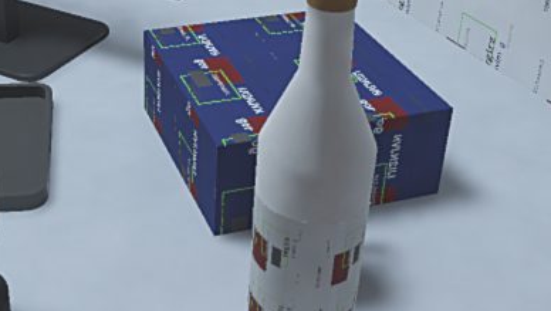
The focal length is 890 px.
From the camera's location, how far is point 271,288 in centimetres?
60.9

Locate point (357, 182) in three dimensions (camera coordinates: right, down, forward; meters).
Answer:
(0.050, 0.016, 0.563)

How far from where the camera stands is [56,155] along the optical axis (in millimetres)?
879

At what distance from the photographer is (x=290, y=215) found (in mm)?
570

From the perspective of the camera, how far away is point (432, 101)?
825 mm

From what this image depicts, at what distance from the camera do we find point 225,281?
0.743m

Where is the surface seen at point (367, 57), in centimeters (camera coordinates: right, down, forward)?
(9.0, -9.7, 89.2)

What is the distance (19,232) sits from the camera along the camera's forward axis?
775 millimetres

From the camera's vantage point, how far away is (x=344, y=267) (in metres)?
0.599

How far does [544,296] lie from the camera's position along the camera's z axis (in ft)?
2.494

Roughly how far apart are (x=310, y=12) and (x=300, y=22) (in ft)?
1.423

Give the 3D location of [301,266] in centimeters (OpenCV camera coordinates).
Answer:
(1.6, 7.1, 58.9)

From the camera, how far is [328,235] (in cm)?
57.6
